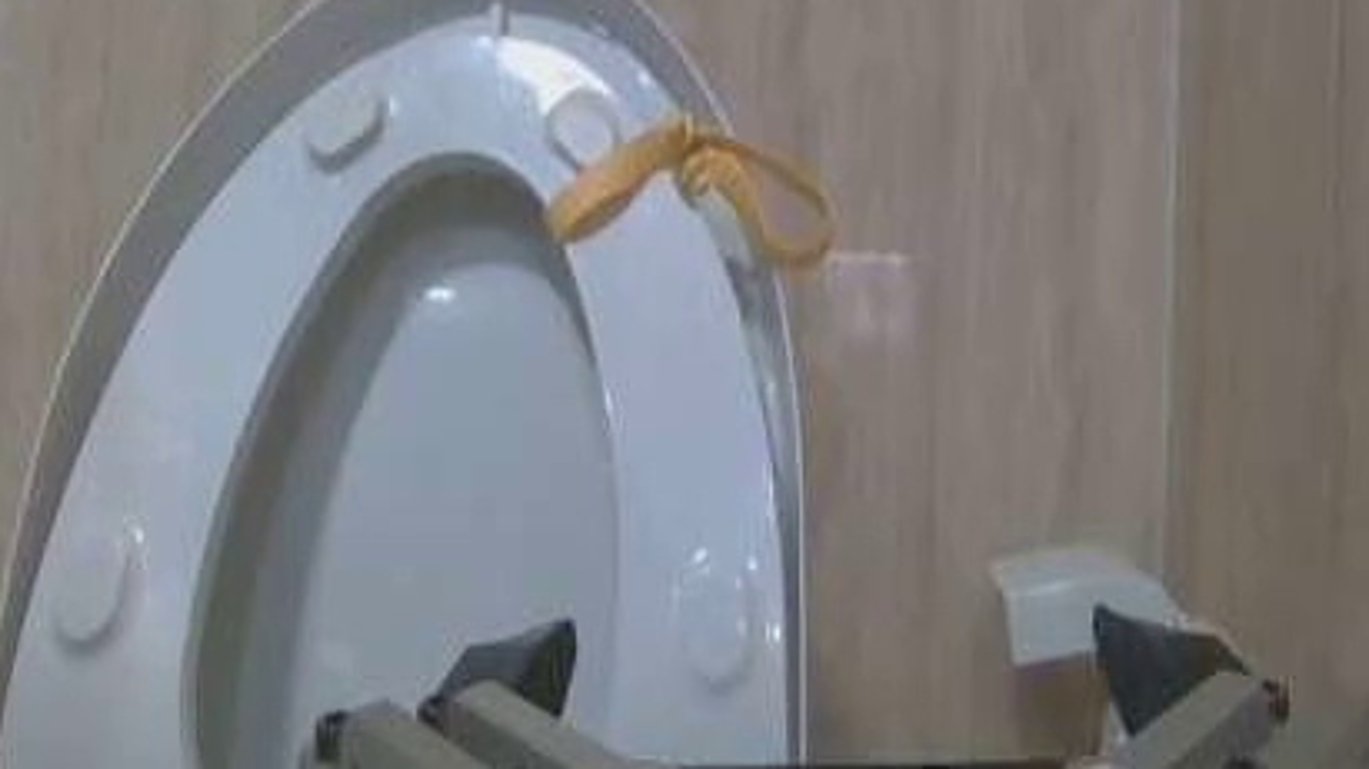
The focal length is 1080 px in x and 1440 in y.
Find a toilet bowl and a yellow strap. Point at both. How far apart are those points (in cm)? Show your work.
Toilet bowl: pixel (371, 427), depth ≈ 57.9 cm
Yellow strap: pixel (704, 161), depth ≈ 55.0 cm
Difference in the image plane ≈ 21.0 cm
Depth difference = 57.9 - 55.0 = 2.9 cm
Distance = √(difference in the image plane² + depth difference²) = √(21.0² + 2.9²) = 21.2 cm
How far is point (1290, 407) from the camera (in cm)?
53.3
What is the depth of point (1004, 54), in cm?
69.6
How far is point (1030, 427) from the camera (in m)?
0.669
